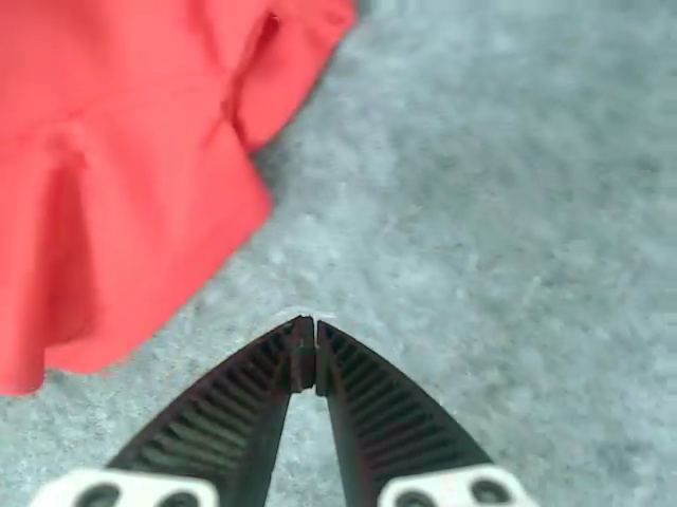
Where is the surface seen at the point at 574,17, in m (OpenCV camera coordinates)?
(0.073, -0.071, 0.146)

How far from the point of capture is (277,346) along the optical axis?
11.9cm

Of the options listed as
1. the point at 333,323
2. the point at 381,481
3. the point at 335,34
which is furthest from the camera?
the point at 333,323

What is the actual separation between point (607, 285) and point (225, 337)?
14.7 centimetres

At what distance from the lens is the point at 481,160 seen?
0.16 m

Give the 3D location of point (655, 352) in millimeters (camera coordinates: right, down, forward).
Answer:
(129, 41, 193)

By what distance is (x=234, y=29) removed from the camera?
0.470ft

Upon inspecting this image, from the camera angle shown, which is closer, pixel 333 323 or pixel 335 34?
pixel 335 34

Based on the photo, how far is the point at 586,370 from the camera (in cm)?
19.4

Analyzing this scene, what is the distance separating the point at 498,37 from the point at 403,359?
11.9 centimetres

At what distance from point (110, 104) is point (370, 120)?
3.28 inches

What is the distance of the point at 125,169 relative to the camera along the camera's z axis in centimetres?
15.9

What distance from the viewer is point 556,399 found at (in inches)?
7.87

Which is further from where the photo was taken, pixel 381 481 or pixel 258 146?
pixel 258 146

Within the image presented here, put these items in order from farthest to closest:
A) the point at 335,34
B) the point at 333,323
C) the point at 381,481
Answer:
the point at 333,323, the point at 335,34, the point at 381,481

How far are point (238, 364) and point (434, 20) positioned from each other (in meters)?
0.12

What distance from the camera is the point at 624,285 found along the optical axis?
18.2cm

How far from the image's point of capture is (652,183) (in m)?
0.17

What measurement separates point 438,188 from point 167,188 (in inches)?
3.60

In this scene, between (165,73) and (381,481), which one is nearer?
(381,481)

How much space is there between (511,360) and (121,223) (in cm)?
15.5

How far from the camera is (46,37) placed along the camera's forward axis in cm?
14.5

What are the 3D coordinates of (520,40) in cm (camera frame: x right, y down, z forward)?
(5.7, -6.5, 14.8)
